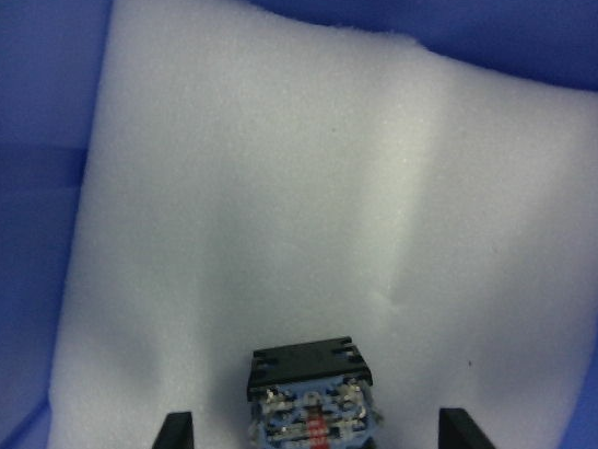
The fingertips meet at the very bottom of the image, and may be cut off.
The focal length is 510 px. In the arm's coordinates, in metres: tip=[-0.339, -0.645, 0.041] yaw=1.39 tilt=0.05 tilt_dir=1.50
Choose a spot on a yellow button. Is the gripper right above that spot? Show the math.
Yellow button: pixel (313, 444)
Where the gripper would land: (314, 431)
Offset right in the picture ~ -0.002 m
Offset up in the picture ~ 0.007 m (as if seen from straight overhead; perspective puts the point's pixel below the landing spot)
Picture right, in the arm's axes = (cos(yaw), sin(yaw)) = (cos(1.39), sin(1.39)) = (0.180, 0.984)
Picture up, in the arm's axes = (-sin(yaw), cos(yaw)) = (-0.984, 0.180)
Move = offset right * picture right + offset up * picture up = -0.002 * (0.180, 0.984) + 0.007 * (-0.984, 0.180) = (-0.007, -0.001) m
Target = tip + move = (-0.339, -0.645) + (-0.007, -0.001) = (-0.346, -0.646) m
Length of the move = sqrt((-0.007)**2 + (-0.001)**2) = 0.007 m
Lined up (within 0.02 m)? 0.007 < 0.02, so yes
